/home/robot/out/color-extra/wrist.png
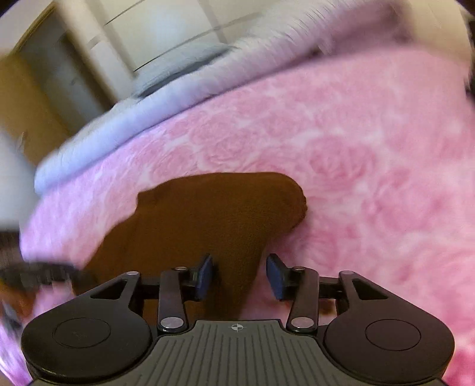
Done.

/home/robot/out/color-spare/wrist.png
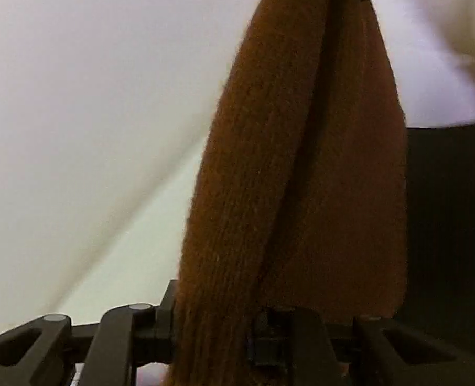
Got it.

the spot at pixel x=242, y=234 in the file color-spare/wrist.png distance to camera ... 0.100 meters.
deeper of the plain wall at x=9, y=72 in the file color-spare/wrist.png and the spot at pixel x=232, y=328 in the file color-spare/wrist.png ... The plain wall at x=9, y=72 in the file color-spare/wrist.png.
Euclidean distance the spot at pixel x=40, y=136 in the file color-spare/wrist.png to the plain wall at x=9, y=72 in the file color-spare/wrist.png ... 0.136 meters.
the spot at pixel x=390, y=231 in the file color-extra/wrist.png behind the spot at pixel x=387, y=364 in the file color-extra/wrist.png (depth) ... 0.136 meters.
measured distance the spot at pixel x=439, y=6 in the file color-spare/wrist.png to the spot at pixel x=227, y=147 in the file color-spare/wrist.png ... 0.765 meters.
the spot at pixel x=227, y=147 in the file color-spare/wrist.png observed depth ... 0.099 meters.
